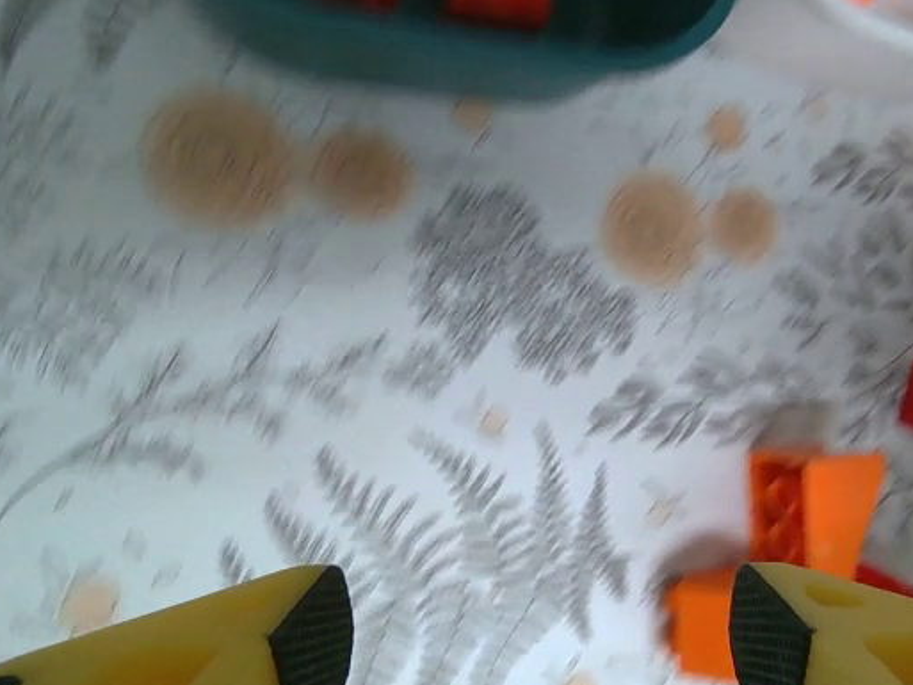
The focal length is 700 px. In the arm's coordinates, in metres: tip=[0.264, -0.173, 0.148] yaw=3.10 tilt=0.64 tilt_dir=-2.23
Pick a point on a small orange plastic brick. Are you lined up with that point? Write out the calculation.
Small orange plastic brick: pixel (702, 595)
Spot straight below the gripper: (369, 478)
Offset right in the picture ~ 0.110 m
Offset up in the picture ~ -0.046 m
Picture right, in the arm's axes = (cos(yaw), sin(yaw)) = (cos(3.10), sin(3.10)) = (-0.999, 0.042)
Picture up, in the arm's axes = (-sin(yaw), cos(yaw)) = (-0.042, -0.999)
Move = offset right * picture right + offset up * picture up = 0.110 * (-0.999, 0.042) + (-0.046) * (-0.042, -0.999) = (-0.108, 0.051) m
New position = tip + move = (0.264, -0.173) + (-0.108, 0.051) = (0.156, -0.122) m
Length of the move = sqrt((-0.108)**2 + 0.051**2) = 0.119 m
Lined up (within 0.02 m)? 0.119 >= 0.02, so no
